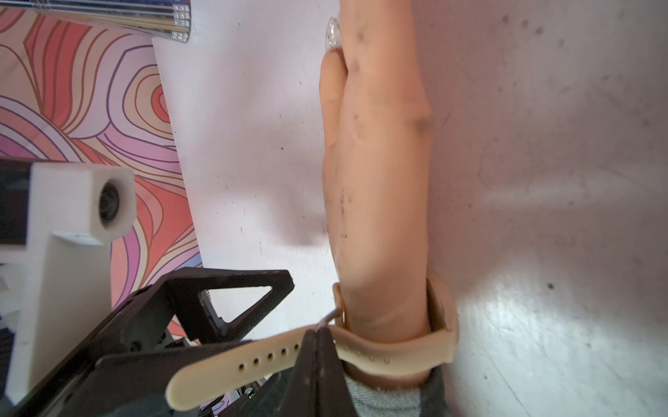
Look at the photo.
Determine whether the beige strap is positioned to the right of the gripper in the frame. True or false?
false
